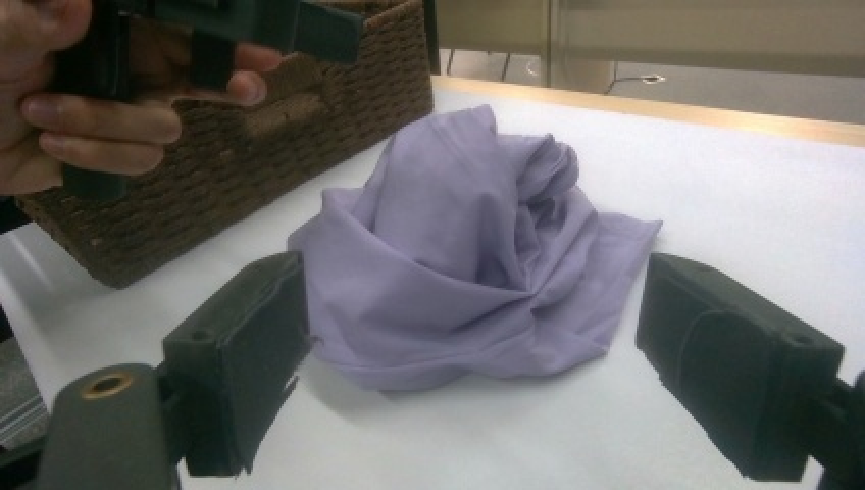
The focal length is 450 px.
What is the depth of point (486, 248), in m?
0.205
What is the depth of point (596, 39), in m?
0.890
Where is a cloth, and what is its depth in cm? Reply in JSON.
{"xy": [470, 233], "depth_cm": 19.7}
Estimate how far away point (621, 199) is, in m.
0.339
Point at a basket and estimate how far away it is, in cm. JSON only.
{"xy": [253, 133], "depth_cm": 37.1}
